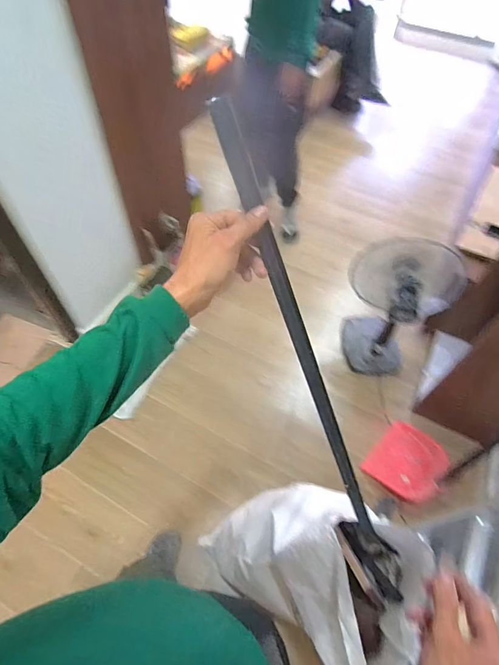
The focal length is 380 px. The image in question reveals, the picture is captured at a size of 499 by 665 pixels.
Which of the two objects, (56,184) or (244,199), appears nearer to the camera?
(56,184)

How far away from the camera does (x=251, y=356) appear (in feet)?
5.35

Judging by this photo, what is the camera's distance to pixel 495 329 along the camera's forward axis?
1.32 metres

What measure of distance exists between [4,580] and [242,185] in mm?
2086

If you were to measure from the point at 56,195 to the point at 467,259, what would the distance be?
1622 mm

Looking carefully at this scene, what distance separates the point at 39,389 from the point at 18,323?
183.1 cm

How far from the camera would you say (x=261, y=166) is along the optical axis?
6.797ft

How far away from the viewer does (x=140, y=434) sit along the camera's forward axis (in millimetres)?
1546

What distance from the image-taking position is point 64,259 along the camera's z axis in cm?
141.8

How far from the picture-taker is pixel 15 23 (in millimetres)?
1010

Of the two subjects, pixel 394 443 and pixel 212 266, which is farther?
pixel 394 443

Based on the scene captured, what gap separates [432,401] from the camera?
159.3cm

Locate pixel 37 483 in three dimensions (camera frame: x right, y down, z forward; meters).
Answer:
(-0.201, 0.143, 0.359)

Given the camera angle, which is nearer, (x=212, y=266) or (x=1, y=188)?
(x=212, y=266)

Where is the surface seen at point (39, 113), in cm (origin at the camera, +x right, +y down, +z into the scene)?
(-64.2, -67.2, 116.1)

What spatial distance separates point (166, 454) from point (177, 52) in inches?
64.04

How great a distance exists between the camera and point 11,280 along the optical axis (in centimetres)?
214.5

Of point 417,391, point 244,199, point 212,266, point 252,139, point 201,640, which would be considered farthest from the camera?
point 244,199

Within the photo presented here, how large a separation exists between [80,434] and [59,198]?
1211 millimetres

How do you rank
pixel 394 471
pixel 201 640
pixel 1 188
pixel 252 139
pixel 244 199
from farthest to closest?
pixel 244 199 → pixel 252 139 → pixel 394 471 → pixel 1 188 → pixel 201 640

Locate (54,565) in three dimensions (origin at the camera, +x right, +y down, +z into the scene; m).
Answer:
(-0.668, 0.799, 1.302)

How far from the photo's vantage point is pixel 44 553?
1.30 metres

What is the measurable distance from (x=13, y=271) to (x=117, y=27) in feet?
4.73
